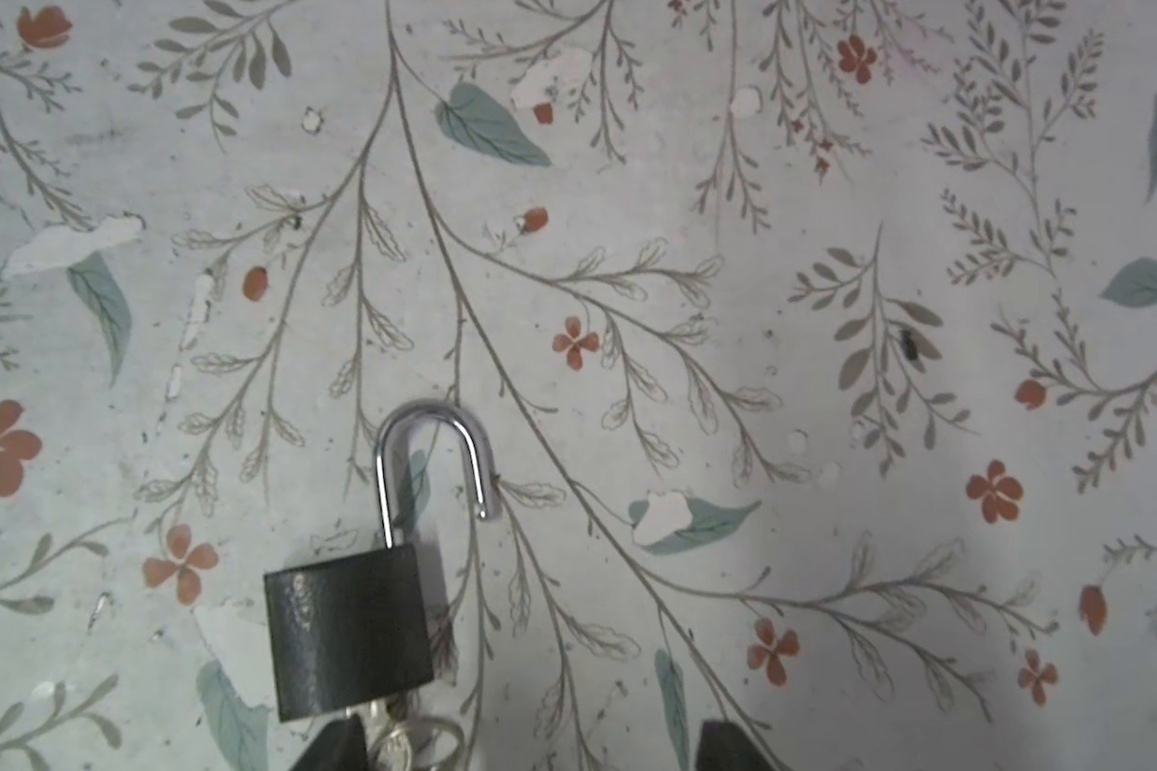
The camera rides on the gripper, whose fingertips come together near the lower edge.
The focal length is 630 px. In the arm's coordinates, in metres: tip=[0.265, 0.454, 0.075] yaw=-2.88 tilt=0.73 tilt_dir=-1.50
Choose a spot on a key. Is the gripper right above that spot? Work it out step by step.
Key: pixel (409, 753)
Where the gripper would land: (489, 690)
Error right in the picture ~ -0.017 m
Error up in the picture ~ -0.012 m
Picture right, in the arm's axes = (cos(yaw), sin(yaw)) = (cos(-2.88), sin(-2.88)) = (-0.966, -0.259)
Picture up, in the arm's axes = (-sin(yaw), cos(yaw)) = (0.259, -0.966)
Move = error right * picture right + error up * picture up = -0.017 * (-0.966, -0.259) + (-0.012) * (0.259, -0.966) = (0.013, 0.016) m
Target = tip + move = (0.265, 0.454) + (0.013, 0.016) = (0.278, 0.470) m
Distance to move = sqrt(0.013**2 + 0.016**2) = 0.021 m
Lined up (within 0.02 m)? 0.021 >= 0.02, so no
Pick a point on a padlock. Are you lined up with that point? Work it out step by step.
Padlock: pixel (346, 622)
Where the gripper would land: (489, 690)
Error right in the picture ~ -0.031 m
Error up in the picture ~ 0.016 m
Picture right, in the arm's axes = (cos(yaw), sin(yaw)) = (cos(-2.88), sin(-2.88)) = (-0.966, -0.259)
Picture up, in the arm's axes = (-sin(yaw), cos(yaw)) = (0.259, -0.966)
Move = error right * picture right + error up * picture up = -0.031 * (-0.966, -0.259) + 0.016 * (0.259, -0.966) = (0.034, -0.007) m
Target = tip + move = (0.265, 0.454) + (0.034, -0.007) = (0.299, 0.447) m
Distance to move = sqrt(0.034**2 + (-0.007)**2) = 0.035 m
Lined up (within 0.02 m)? 0.035 >= 0.02, so no
